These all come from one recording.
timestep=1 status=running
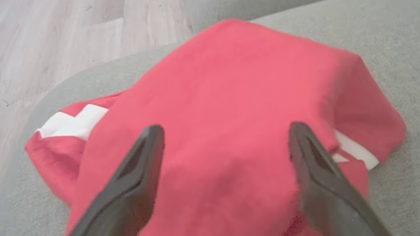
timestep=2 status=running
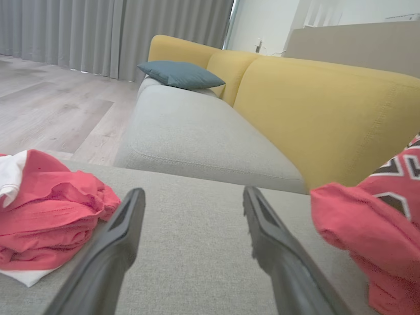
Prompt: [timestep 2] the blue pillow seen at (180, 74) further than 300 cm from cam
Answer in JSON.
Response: {"estimate": false}

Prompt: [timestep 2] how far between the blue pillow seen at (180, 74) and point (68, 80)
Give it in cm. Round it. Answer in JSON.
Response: {"estimate_cm": 172}

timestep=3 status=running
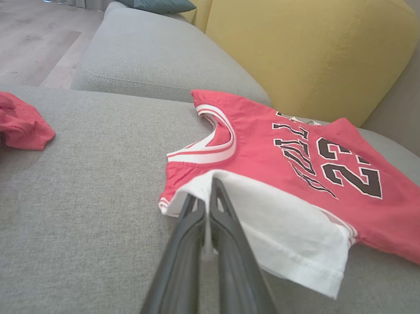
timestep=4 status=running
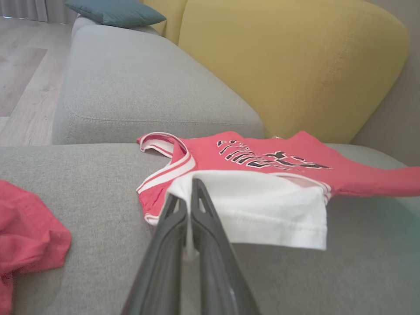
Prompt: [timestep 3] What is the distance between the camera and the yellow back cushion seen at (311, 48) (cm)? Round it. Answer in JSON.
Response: {"estimate_cm": 60}

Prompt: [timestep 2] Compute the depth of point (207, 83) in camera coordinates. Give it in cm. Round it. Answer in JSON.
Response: {"estimate_cm": 179}

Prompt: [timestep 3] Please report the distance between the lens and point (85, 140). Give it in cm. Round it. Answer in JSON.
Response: {"estimate_cm": 23}

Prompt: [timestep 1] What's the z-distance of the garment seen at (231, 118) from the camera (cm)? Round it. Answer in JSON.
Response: {"estimate_cm": 13}

